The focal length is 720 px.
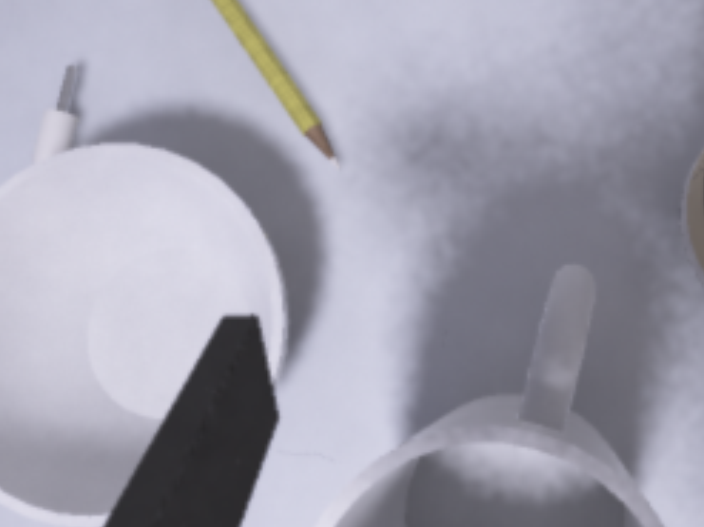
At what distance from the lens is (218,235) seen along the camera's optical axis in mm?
244

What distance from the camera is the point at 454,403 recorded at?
0.228 m

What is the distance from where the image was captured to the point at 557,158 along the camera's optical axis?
229mm

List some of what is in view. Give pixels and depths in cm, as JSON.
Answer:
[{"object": "plug", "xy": [58, 123], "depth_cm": 26.7}, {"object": "pencil", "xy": [235, 15], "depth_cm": 25.7}]

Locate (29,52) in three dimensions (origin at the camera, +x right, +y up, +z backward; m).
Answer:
(-0.115, 0.078, -0.286)

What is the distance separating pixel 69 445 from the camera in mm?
241

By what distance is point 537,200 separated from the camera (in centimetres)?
22.9

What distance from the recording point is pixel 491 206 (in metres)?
0.233

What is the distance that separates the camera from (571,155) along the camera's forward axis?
0.227 metres

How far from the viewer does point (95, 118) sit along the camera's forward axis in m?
0.275
